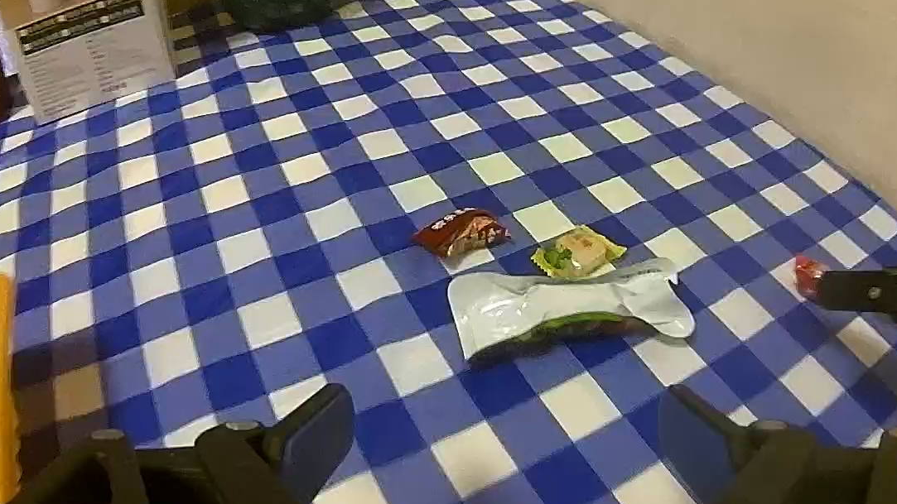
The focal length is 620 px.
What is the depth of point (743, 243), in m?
0.361
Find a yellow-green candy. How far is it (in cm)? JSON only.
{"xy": [577, 250], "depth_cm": 33.2}
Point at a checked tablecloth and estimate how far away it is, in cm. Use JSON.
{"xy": [358, 151], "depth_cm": 39.8}
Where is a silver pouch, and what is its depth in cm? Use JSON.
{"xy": [566, 304], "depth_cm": 28.5}
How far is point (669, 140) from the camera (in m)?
0.438
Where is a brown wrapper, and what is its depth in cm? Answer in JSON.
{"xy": [459, 230], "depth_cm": 33.5}
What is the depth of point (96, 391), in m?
0.249
